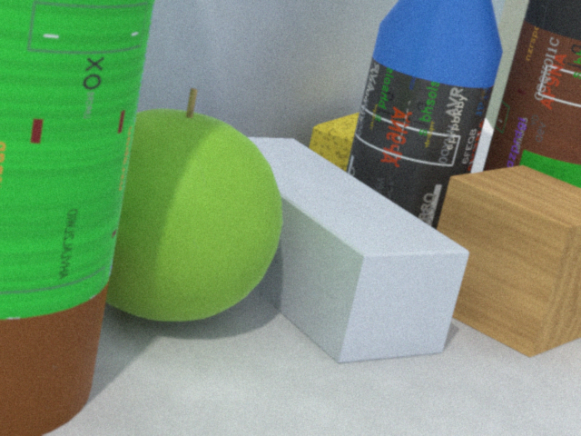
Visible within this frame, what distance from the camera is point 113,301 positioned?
397 millimetres

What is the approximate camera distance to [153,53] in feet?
1.545

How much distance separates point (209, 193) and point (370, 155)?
0.140 metres

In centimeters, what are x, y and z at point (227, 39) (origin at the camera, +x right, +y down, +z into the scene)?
(-2.8, -8.0, 51.4)

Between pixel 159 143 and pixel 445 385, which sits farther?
pixel 445 385

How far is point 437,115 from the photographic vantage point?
0.488m

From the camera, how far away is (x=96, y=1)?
0.286m

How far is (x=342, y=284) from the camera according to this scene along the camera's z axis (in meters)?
0.410

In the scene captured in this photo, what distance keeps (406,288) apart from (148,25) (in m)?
0.151

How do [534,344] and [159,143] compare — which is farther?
[534,344]

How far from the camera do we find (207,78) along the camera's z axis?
20.12 inches

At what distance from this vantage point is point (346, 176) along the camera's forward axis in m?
0.482

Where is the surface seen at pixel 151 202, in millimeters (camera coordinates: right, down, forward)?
(-46, -5, 376)

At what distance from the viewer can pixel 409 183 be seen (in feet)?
1.634

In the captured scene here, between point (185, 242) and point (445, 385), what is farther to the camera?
point (445, 385)

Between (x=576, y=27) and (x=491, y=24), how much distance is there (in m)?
0.036

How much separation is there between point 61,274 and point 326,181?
179 millimetres
